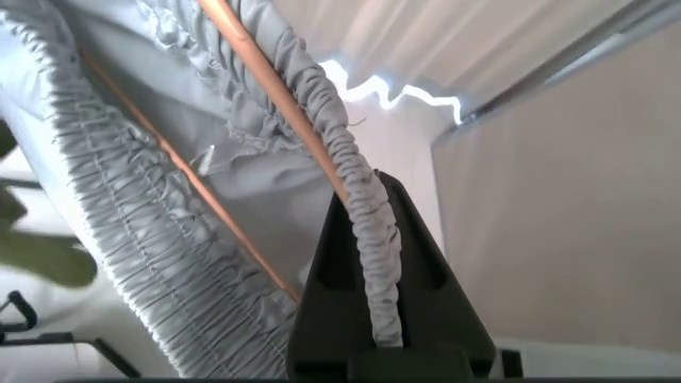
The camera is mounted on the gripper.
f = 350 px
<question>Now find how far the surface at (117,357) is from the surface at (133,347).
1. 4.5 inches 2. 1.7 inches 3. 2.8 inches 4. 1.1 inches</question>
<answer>2</answer>
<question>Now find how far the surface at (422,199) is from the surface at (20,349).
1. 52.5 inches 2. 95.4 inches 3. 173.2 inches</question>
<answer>1</answer>
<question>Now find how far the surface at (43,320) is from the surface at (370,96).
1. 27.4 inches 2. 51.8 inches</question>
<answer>2</answer>
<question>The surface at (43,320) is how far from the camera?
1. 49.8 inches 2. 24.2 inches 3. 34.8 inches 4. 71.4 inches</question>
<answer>3</answer>
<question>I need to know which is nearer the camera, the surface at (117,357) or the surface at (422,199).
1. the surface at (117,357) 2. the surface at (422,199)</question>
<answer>1</answer>
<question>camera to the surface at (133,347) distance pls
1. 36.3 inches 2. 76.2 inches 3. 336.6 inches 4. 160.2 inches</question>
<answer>1</answer>
